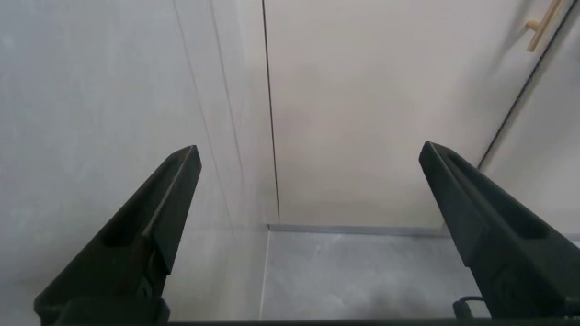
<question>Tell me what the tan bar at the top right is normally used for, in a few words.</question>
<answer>pulling something open</answer>
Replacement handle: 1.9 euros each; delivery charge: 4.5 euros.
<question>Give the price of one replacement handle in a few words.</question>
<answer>1.9 euros</answer>
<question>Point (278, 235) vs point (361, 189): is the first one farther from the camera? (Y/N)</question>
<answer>Y</answer>
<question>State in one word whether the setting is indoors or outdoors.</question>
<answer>indoors</answer>
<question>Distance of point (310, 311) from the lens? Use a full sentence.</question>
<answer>The distance between the lens and point (310, 311) is 69.9 centimeters.</answer>
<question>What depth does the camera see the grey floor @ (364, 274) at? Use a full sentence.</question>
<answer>The grey floor @ (364, 274) is at a depth of 76.8 centimeters.</answer>
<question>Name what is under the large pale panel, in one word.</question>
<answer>floor</answer>
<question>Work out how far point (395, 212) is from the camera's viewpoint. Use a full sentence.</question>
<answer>Seen from the camera, point (395, 212) lies at a depth of 63.2 centimeters.</answer>
